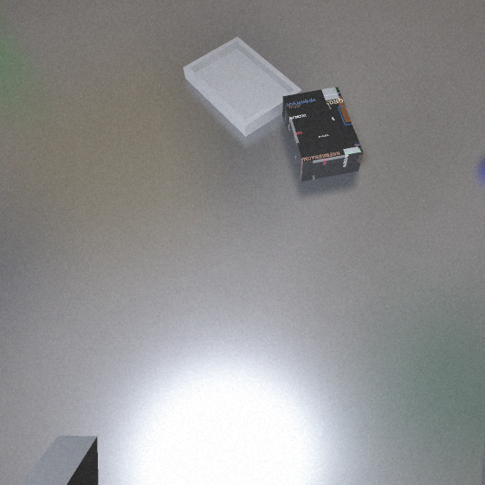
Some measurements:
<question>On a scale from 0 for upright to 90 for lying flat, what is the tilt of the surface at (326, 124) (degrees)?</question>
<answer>approximately 90 deg</answer>
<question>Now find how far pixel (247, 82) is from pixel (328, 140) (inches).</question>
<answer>approximately 6 inches</answer>
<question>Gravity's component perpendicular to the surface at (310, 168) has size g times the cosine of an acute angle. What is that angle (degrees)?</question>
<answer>approximately 90 deg</answer>
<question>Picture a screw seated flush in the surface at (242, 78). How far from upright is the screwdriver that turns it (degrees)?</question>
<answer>approximately 0 deg</answer>
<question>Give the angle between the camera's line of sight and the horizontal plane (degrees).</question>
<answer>approximately 62 deg</answer>
